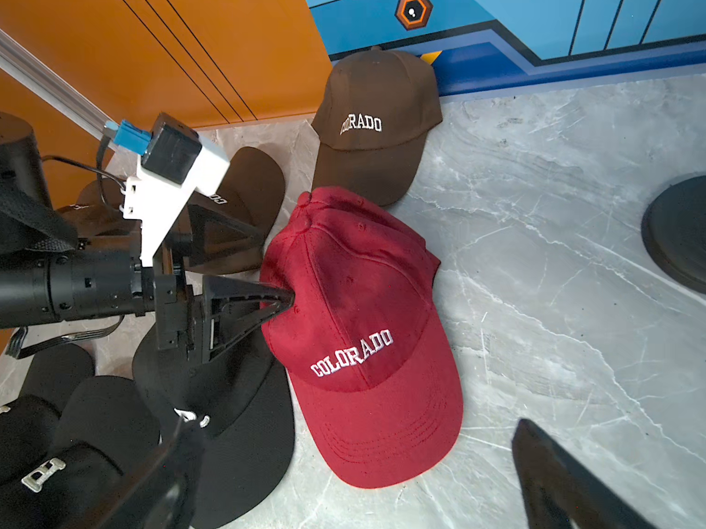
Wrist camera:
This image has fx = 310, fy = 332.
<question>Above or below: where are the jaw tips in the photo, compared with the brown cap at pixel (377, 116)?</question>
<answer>below</answer>
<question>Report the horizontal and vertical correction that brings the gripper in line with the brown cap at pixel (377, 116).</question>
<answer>right by 0.023 meters, up by 0.062 meters</answer>
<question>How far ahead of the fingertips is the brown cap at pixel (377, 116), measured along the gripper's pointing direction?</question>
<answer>0.377 meters</answer>
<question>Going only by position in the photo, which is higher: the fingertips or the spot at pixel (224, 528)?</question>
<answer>the fingertips</answer>
